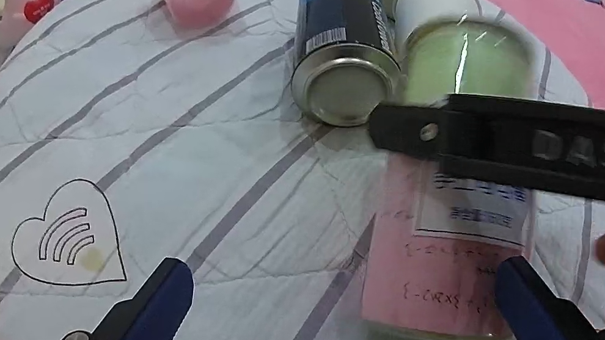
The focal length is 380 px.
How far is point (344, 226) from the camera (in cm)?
18.7
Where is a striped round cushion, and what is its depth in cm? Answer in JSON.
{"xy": [165, 143], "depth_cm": 19.7}
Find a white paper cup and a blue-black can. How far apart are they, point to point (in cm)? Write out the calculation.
White paper cup: at (435, 2), depth ≈ 24.7 cm
Blue-black can: at (343, 45), depth ≈ 19.1 cm
Gap in the image plane ≈ 8.3 cm
Depth gap = 24.7 − 19.1 = 5.6 cm
Straight-line distance = √(gap in the image plane² + depth gap²) = √(8.3² + 5.6²) = 10.0 cm
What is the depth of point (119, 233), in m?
0.157
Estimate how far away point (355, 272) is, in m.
0.171
